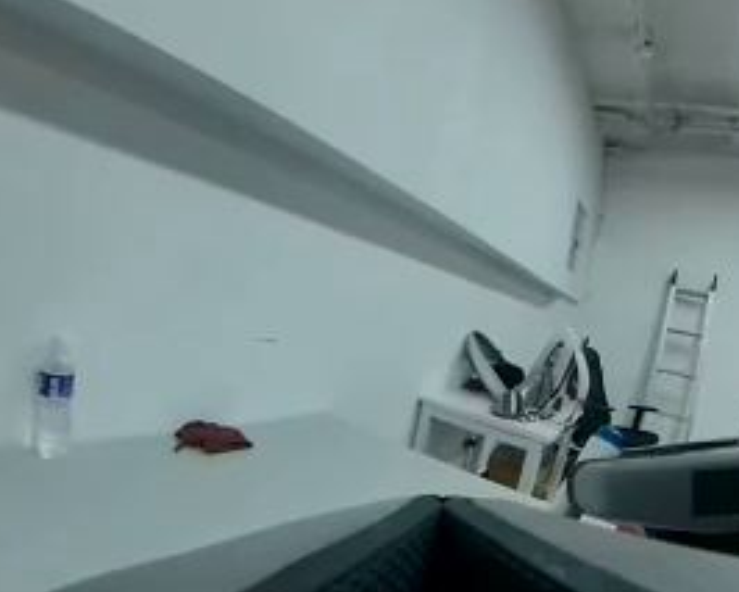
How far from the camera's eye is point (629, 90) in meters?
2.62

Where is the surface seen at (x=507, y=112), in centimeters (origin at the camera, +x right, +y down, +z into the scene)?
(54.5, -75.3, 156.2)

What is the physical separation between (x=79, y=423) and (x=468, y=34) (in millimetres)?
1469

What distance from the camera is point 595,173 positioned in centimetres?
342.2

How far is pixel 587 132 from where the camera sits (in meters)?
2.91

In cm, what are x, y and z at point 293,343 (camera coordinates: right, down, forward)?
(-19.9, 12.2, 108.3)

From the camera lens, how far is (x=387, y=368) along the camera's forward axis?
1.46 meters

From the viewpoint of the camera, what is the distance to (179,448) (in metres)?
0.79

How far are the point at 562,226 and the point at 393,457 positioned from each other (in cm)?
220.5

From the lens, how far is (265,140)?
2.882 ft

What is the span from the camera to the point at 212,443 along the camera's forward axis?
827 millimetres

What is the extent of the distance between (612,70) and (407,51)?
7.889 ft

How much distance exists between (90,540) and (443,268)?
140.3 cm

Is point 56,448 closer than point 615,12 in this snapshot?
Yes

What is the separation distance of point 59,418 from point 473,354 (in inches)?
64.34

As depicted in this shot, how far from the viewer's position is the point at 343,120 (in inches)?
34.07

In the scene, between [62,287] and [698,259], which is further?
[698,259]

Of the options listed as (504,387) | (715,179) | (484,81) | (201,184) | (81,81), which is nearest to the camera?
(81,81)

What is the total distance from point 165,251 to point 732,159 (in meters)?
4.80

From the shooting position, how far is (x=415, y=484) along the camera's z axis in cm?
86.8

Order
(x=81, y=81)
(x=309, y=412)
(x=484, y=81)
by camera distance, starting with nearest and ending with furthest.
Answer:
(x=81, y=81) → (x=309, y=412) → (x=484, y=81)

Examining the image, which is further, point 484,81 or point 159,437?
point 484,81

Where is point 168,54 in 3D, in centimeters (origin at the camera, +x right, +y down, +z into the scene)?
(-30.2, -35.1, 54.8)
